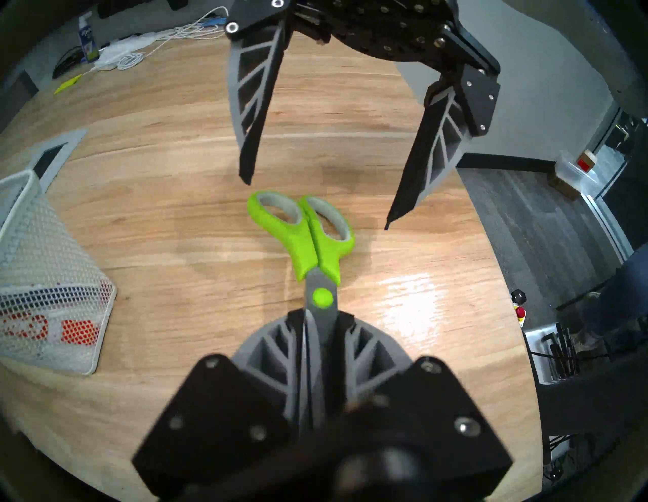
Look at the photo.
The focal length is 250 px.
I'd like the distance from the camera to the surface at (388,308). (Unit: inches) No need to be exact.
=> 7 inches from the camera.
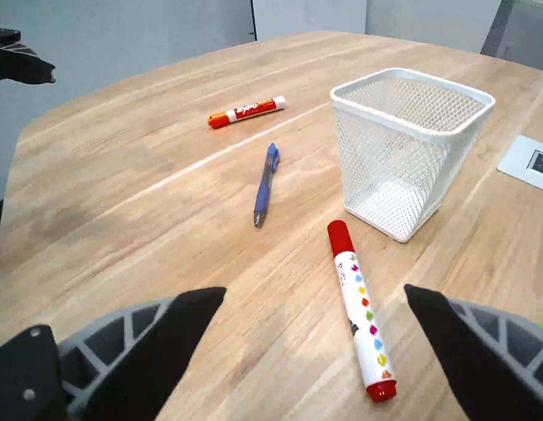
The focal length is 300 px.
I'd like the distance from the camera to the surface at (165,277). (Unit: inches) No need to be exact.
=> 9 inches from the camera.
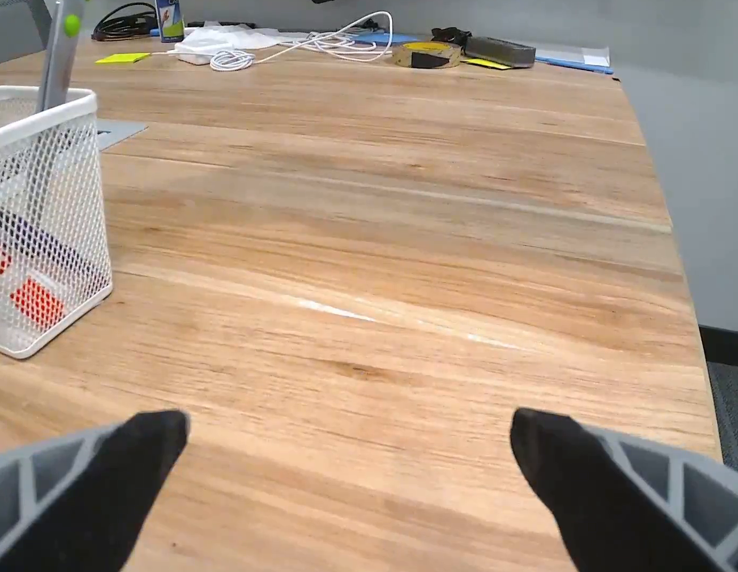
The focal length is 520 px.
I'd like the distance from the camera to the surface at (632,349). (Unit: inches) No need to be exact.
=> 10 inches from the camera.
